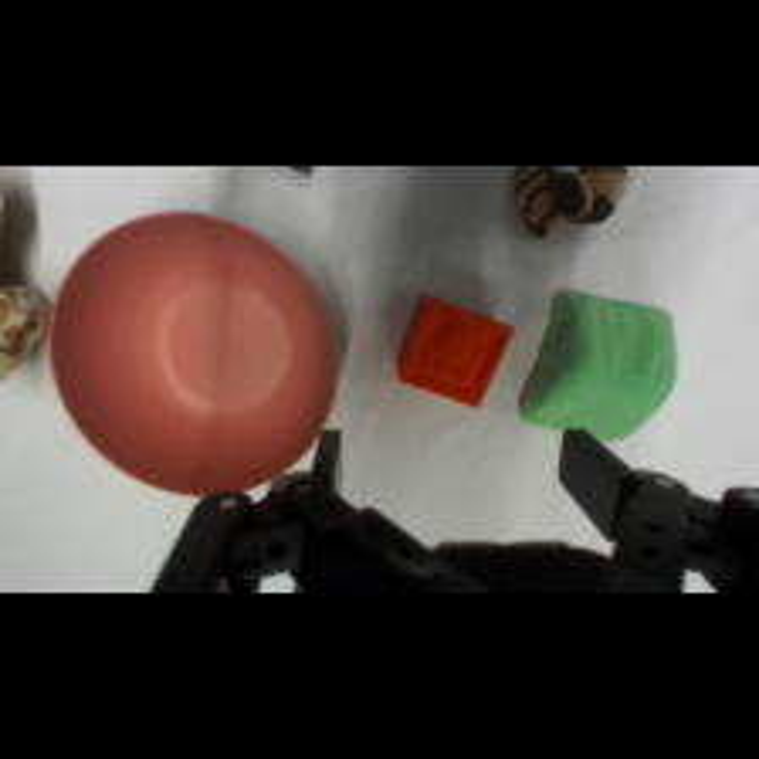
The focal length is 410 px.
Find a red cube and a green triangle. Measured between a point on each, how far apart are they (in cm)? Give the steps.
Red cube: at (455, 350), depth ≈ 25.6 cm
Green triangle: at (601, 364), depth ≈ 25.4 cm
Offset in the image plane ≈ 9.0 cm
Depth offset = 25.6 - 25.4 = 0.2 cm
Distance = √(offset in the image plane² + depth offset²) = √(9.0² + 0.2²) = 9.0 cm
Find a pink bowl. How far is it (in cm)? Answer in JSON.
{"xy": [191, 354], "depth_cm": 30.5}
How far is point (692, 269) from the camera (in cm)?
28.7
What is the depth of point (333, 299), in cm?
29.7
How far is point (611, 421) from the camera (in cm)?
26.9
